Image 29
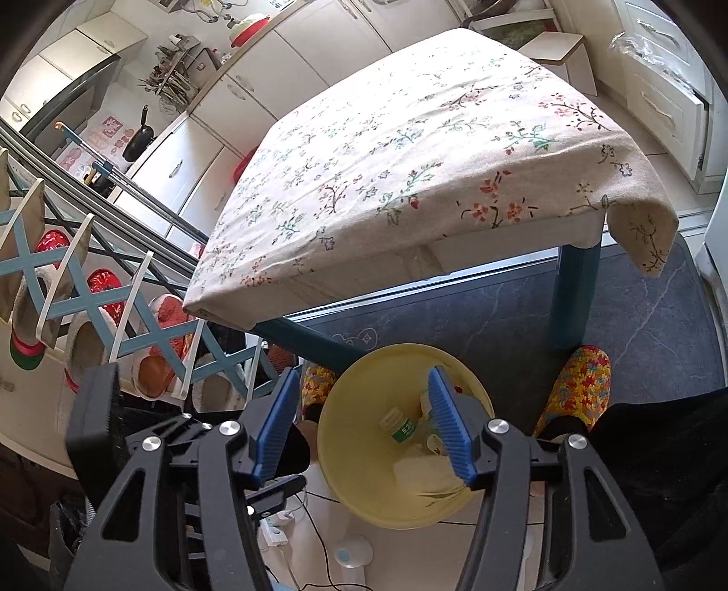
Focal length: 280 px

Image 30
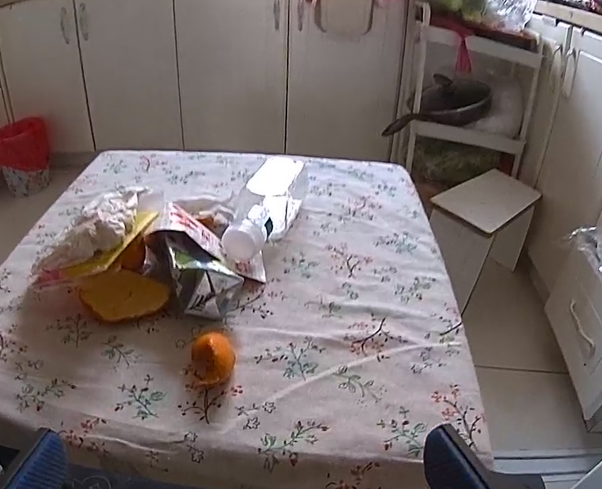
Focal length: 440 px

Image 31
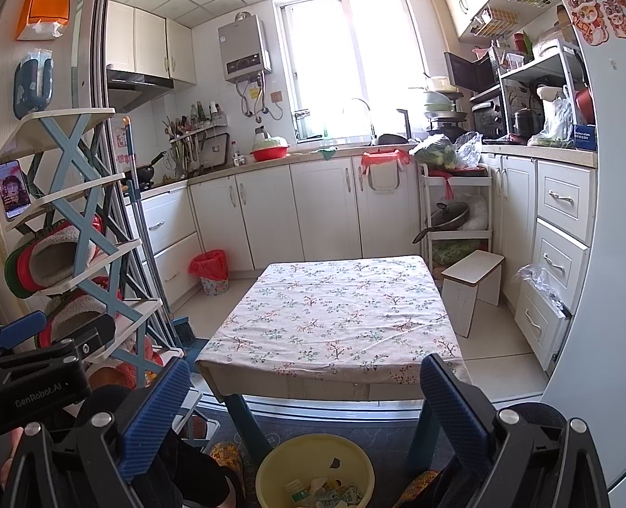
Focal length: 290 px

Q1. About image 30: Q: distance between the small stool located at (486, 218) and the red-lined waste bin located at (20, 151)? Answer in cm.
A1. 148.0 centimeters

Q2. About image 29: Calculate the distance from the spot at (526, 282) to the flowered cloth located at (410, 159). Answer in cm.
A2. 44.5 centimeters

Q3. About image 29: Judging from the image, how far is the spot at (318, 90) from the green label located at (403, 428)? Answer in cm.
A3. 150.0 centimeters

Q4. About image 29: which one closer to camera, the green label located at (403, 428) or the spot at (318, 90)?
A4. The green label located at (403, 428)

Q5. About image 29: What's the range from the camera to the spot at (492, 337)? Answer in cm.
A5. 50.4 centimeters

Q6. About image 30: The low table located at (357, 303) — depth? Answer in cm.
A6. 41.3 centimeters

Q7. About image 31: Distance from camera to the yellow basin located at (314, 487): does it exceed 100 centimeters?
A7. Nope

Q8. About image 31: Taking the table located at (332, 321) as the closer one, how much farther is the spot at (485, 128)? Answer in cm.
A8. 88.7 centimeters

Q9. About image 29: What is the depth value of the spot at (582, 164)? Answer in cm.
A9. 10.3 centimeters

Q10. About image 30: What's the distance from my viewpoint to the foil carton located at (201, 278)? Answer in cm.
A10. 35.2 centimeters

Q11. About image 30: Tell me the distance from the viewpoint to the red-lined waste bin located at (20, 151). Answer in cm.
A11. 130.7 centimeters

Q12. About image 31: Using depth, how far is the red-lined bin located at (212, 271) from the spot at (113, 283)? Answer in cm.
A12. 128.9 centimeters

